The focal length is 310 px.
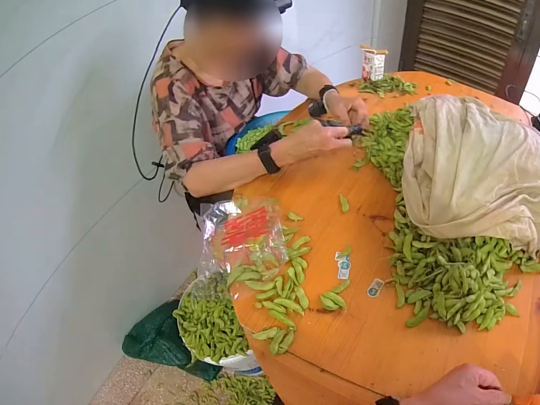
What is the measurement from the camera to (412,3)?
1640 millimetres

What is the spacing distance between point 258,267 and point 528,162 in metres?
0.500

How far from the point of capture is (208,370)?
100.2 cm

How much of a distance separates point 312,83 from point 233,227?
52.0cm

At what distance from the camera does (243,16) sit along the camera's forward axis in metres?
0.598

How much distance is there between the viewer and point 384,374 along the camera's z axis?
1.159 feet

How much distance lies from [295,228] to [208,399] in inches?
34.14

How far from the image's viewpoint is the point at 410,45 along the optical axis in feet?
6.138

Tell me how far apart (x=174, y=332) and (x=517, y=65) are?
226.9 cm

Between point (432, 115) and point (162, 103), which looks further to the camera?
point (162, 103)

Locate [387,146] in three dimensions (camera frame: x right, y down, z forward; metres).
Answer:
(0.247, -0.124, 0.613)

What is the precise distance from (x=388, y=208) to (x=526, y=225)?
0.256 meters

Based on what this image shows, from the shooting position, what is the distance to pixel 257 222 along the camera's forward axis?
51.3 cm

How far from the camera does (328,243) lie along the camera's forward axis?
509 millimetres

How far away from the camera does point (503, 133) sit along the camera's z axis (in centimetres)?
42.0

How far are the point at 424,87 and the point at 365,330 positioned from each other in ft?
2.589

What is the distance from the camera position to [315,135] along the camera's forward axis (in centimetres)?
55.8

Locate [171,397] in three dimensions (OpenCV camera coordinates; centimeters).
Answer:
(-44.3, 72.8, 97.9)

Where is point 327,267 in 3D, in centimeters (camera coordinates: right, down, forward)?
(9.1, 10.5, 47.9)
